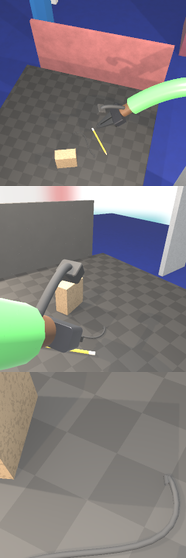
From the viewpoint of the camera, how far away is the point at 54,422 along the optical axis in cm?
25.7

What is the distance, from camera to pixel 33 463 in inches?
9.36

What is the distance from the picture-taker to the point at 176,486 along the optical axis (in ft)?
0.692

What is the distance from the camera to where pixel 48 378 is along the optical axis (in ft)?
0.935

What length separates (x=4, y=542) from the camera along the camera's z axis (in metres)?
0.206
